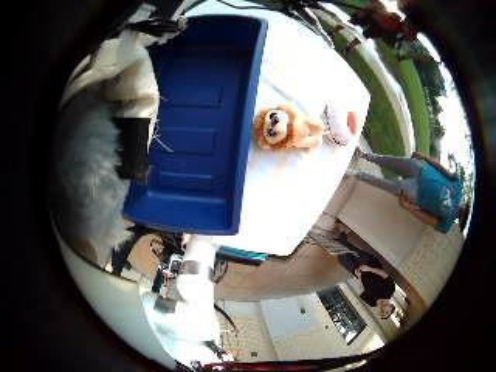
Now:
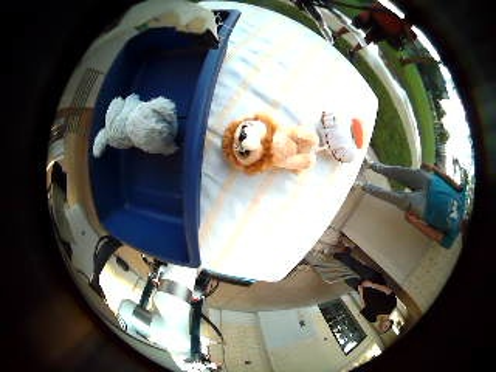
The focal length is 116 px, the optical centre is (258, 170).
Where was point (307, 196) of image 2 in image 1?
[313, 172]
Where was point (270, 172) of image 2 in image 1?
[286, 151]
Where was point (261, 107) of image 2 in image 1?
[280, 100]
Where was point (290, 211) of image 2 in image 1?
[301, 184]
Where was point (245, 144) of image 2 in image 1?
[276, 127]
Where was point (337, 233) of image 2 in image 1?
[332, 219]
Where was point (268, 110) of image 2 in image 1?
[287, 102]
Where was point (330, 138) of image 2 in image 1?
[331, 125]
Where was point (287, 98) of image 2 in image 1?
[298, 93]
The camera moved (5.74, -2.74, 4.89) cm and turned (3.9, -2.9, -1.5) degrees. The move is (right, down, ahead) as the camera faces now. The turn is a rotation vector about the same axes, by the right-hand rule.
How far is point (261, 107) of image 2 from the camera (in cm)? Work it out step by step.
Same point in image 1: (280, 100)
Lens distortion: too large to triangulate
Depth by eye ≈ 19.2 cm
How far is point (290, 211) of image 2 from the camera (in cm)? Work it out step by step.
Same point in image 1: (301, 184)
Lens distortion: small
Corrected for the turn = (301, 184) rotated by (-3.9, 2.9, 1.5) degrees = (308, 194)
Shift in x = 308 − 290 = 18 px
Pixels from centre = 308 − 258 = 50 px
Depth = (focal length × move right − pixels from centre × move ahead) ÷ shift = (116 × 5.74 − 50 × 4.89) ÷ 18 = (665.84 − 244.5) ÷ 18 = 421.34 ÷ 18 = 23.4 cm
